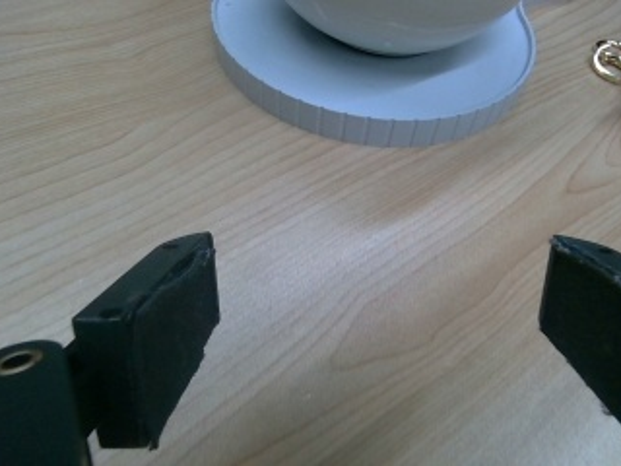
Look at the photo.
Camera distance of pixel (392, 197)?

17.3 cm.

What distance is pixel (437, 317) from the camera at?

14.5 cm.

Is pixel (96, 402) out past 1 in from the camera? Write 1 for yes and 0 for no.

1

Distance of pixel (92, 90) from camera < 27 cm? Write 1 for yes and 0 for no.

1

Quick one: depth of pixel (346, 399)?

12.9 cm.

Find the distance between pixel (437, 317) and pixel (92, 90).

18.2 cm.

